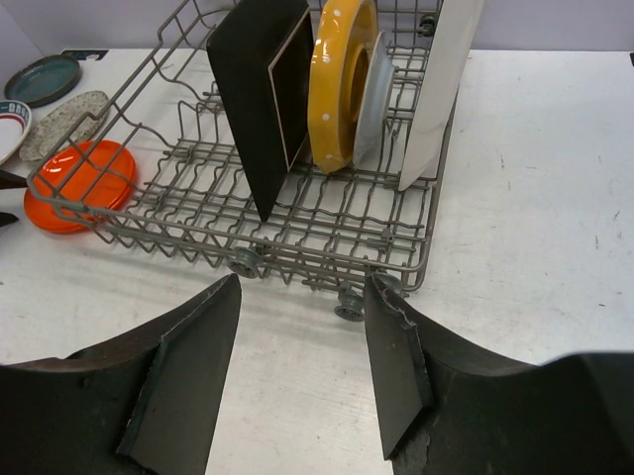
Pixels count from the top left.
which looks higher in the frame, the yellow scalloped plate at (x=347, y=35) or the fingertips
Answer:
The yellow scalloped plate at (x=347, y=35)
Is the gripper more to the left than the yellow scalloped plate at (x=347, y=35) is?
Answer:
Yes
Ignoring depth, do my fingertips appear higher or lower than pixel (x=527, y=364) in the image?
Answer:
Higher
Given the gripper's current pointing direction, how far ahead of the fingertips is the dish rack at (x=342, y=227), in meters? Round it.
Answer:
0.21m
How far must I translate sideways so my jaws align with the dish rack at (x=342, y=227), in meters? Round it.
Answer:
Right: 0.03m
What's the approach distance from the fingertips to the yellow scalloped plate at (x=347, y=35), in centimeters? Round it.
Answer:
28cm
